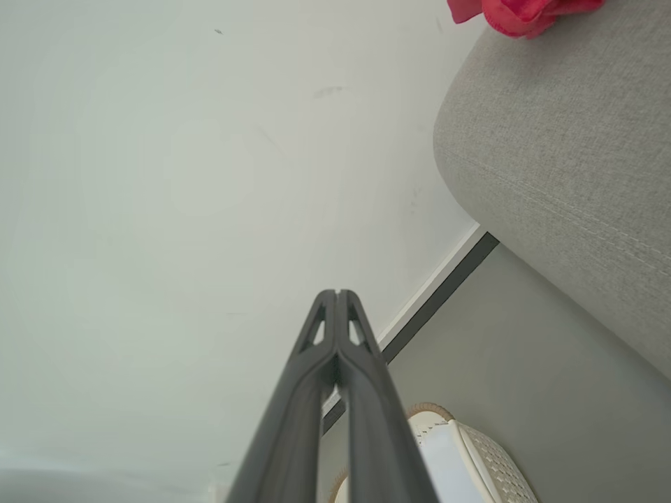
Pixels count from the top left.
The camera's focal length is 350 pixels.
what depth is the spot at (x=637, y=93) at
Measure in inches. About 7.1 in from the camera.
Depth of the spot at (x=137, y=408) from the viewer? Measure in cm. The depth is 72.1 cm.
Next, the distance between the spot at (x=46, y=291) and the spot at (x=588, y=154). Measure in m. About 0.771 m, straight-line.
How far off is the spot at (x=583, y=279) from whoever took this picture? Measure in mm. The camera is 224 mm from the spot at (x=583, y=279).
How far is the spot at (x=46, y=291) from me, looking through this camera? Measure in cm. Close to 58.3 cm.
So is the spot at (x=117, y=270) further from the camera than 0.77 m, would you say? No.
